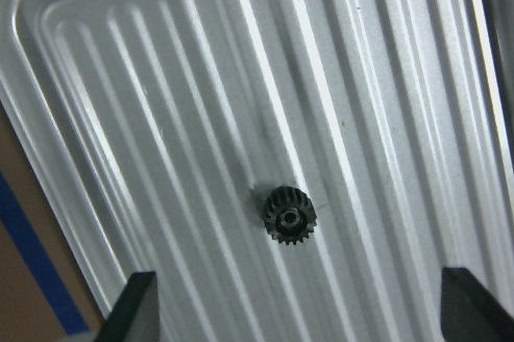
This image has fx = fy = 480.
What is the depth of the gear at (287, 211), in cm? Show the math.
Real size ≈ 2.3 cm
Endpoints: (279, 186), (297, 241)
Apparent size = √((297 - 279)² + (241 - 186)²) = 58 px
Depth = focal length × real size / apparent size = 480 × 2.3 / 58 = 19.0 cm
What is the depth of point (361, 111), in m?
0.20
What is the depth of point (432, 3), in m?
0.19
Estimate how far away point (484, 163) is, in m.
0.21
